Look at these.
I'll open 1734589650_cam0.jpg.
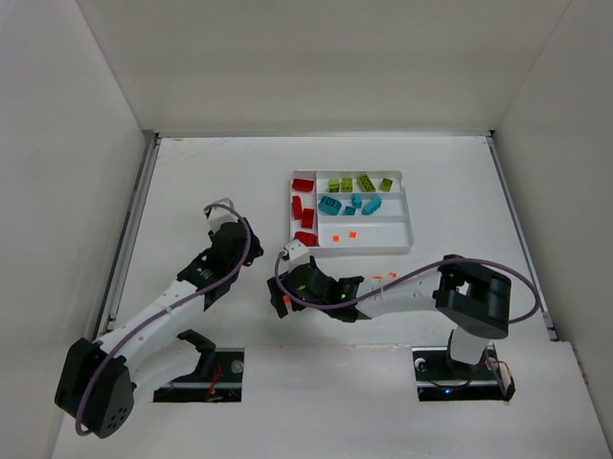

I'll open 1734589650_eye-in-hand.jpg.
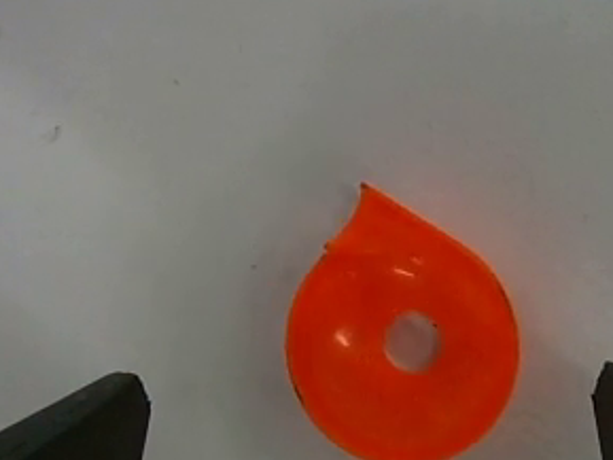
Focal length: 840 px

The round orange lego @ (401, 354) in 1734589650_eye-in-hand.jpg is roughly 4.7 centimetres across.
